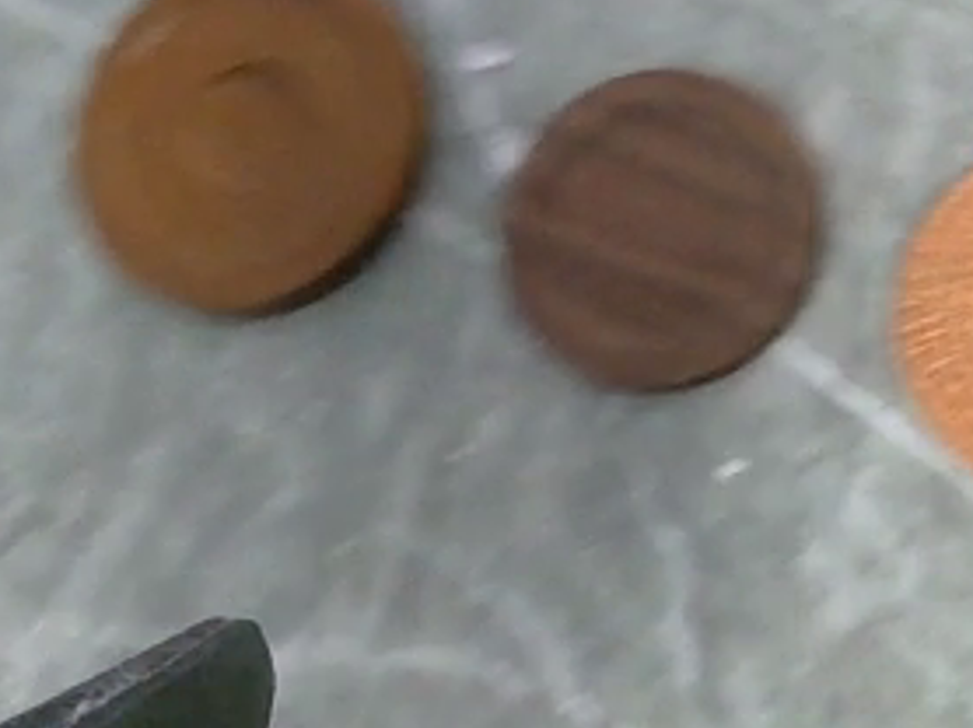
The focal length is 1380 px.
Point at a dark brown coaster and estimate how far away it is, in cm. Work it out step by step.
Pixel: (663, 225)
Opposite edges: (663, 71), (663, 390)
Span in the image = 390 - 71 = 319 px
Physical span ≈ 8.9 cm
Distance from the camera = focal length · physical span / span in the image = 1380 · 8.9 / 319 = 38.5 cm
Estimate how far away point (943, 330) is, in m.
0.349
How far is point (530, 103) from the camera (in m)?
0.387
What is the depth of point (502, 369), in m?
0.377
